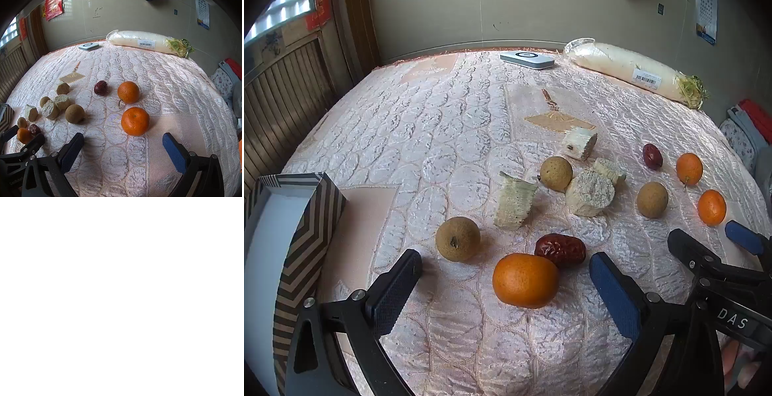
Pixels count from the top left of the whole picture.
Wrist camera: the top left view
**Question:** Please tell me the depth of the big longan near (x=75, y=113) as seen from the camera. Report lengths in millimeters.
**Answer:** The depth is 111 millimeters.

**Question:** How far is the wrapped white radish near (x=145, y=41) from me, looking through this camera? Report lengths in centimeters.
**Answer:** Roughly 25.0 centimeters.

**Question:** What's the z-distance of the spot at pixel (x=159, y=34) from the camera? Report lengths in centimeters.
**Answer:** It's roughly 23.3 centimeters from the lens.

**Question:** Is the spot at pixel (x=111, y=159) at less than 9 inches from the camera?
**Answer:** yes

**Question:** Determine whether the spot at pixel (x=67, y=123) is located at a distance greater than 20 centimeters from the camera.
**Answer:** no

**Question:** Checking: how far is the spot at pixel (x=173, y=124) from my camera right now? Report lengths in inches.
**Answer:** The spot at pixel (x=173, y=124) sits about 4.7 inches away.

